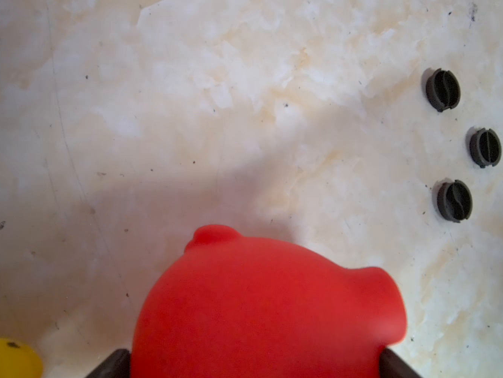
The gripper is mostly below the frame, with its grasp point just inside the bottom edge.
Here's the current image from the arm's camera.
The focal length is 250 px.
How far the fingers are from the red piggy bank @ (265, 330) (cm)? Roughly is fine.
3 cm
